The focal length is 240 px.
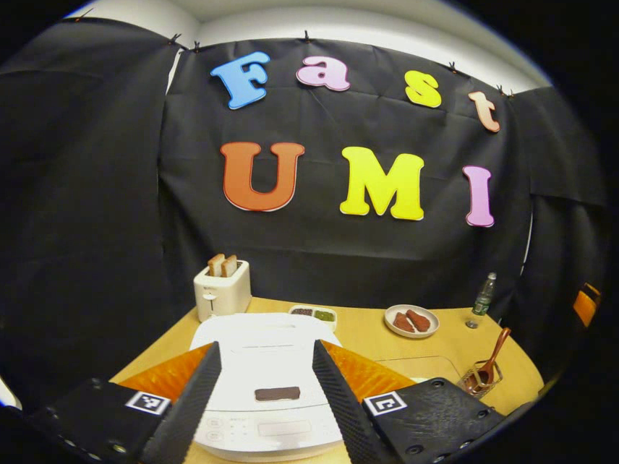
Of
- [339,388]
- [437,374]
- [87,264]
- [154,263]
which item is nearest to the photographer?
[339,388]

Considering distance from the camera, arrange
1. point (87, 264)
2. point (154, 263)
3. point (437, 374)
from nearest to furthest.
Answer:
1. point (437, 374)
2. point (87, 264)
3. point (154, 263)

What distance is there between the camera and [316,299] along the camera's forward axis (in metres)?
0.849

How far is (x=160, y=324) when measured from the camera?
2.511 ft

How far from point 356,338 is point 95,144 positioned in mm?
1035

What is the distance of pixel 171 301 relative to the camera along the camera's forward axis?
0.830 meters

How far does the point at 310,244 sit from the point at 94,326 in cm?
87.4

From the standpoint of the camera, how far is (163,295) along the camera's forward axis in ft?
2.601

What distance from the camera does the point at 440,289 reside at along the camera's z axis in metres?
0.871

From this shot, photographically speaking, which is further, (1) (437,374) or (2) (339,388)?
(1) (437,374)

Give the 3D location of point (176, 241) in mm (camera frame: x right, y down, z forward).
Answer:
(-528, 36, 816)

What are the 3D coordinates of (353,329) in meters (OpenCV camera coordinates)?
(0.136, 0.311, 0.600)

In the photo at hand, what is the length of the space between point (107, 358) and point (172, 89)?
1.280m

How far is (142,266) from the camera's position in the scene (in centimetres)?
69.3

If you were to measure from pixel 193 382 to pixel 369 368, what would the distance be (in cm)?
8.4

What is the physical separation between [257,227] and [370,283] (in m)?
0.489

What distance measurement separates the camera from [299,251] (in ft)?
2.718

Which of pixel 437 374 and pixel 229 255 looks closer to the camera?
pixel 437 374

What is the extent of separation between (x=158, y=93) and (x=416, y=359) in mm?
1323

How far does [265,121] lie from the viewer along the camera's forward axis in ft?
2.492

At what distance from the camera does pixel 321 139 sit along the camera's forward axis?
0.778m

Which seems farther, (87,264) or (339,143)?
(339,143)

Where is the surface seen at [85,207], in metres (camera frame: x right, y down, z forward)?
(-0.676, -0.105, 0.456)
